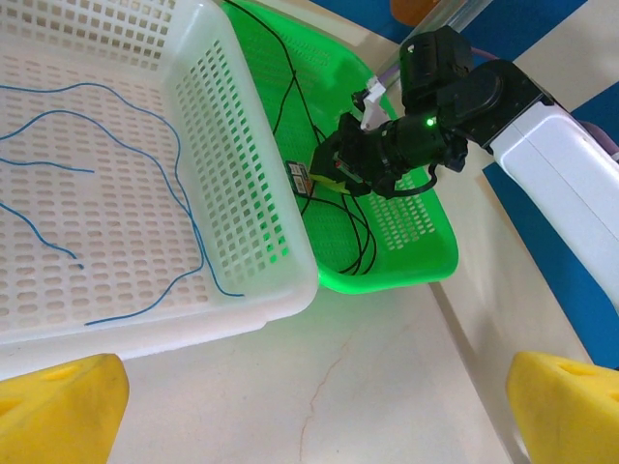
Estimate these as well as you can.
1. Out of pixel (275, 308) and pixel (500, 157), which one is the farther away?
Pixel (500, 157)
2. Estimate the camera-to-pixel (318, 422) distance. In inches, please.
Approx. 14.0 in
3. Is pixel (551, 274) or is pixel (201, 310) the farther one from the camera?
Pixel (551, 274)
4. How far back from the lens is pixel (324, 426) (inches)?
Approx. 14.0 in
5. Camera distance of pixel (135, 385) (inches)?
Approx. 11.1 in
